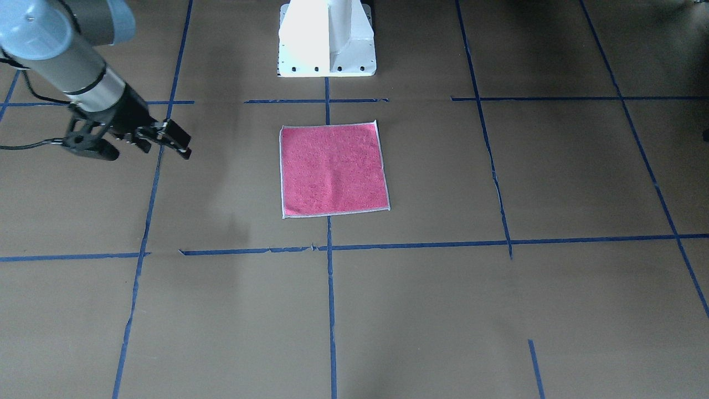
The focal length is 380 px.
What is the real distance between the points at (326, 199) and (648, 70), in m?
1.002
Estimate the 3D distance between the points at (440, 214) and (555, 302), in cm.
30.1
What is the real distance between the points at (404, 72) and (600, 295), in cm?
72.1
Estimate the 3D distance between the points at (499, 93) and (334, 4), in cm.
48.8
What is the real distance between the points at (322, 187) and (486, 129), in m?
0.452
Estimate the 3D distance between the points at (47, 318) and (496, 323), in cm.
89.5
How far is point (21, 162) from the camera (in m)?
0.883
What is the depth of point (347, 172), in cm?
91.4
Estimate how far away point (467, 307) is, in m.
0.796
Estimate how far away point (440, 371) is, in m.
0.748
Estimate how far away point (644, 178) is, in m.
0.945
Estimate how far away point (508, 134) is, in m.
0.979
